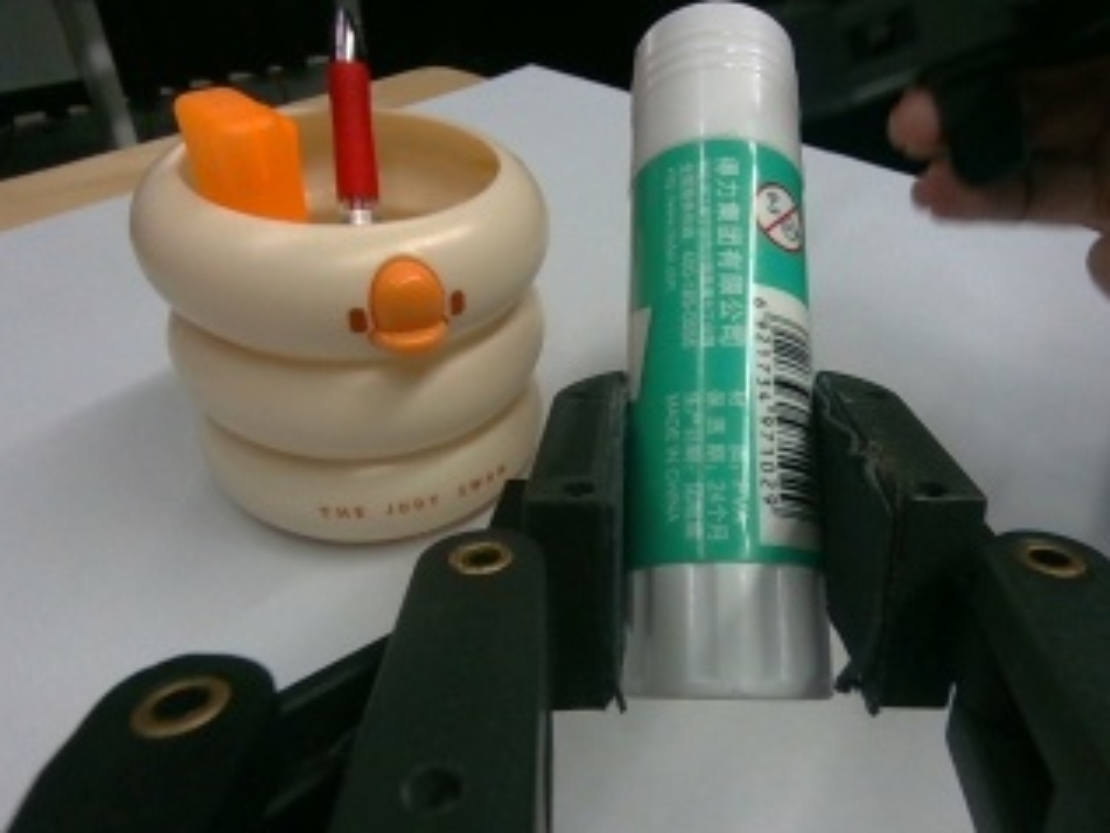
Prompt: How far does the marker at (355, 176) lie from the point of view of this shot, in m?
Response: 0.217 m

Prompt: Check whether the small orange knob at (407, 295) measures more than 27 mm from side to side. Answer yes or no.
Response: no

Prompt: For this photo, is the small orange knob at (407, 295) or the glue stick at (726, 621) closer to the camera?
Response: the glue stick

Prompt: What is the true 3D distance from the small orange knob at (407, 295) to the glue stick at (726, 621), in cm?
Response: 12.0 cm

